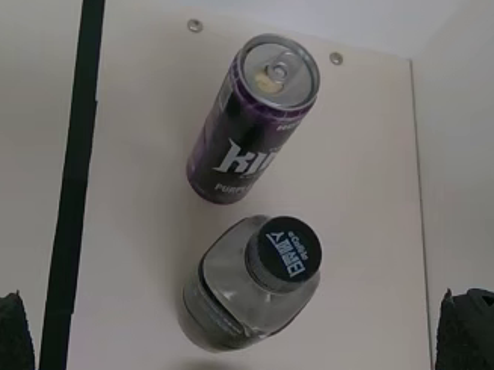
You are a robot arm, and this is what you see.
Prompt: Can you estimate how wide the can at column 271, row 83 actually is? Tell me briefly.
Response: The can at column 271, row 83: about 5.2 cm.

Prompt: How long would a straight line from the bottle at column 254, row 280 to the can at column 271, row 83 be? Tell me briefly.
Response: ~12.7 cm

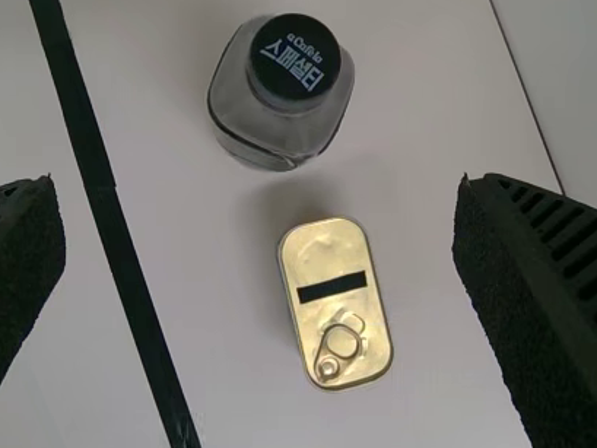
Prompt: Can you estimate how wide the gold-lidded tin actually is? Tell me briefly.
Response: The gold-lidded tin: about 5.4 cm.

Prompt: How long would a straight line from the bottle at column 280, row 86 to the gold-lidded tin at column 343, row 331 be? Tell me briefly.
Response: ~17.6 cm

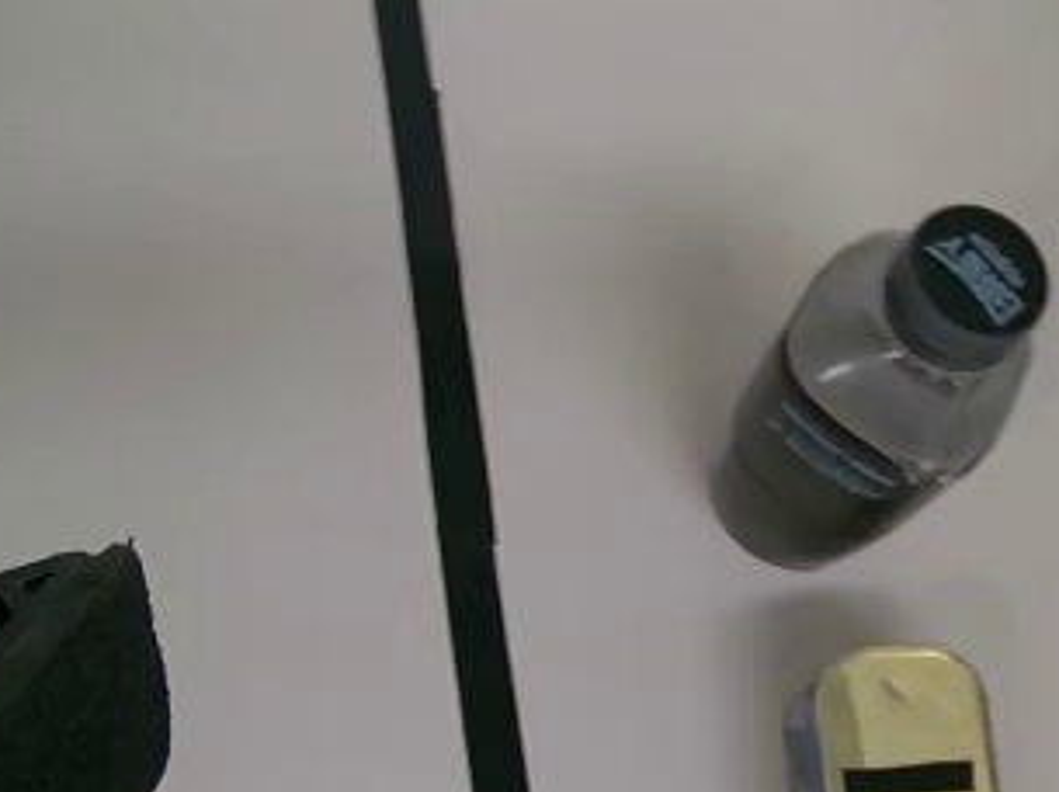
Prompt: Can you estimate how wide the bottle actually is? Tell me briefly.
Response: The bottle: about 6.5 cm.

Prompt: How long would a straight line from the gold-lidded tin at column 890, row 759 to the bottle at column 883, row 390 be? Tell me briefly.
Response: ~12.3 cm

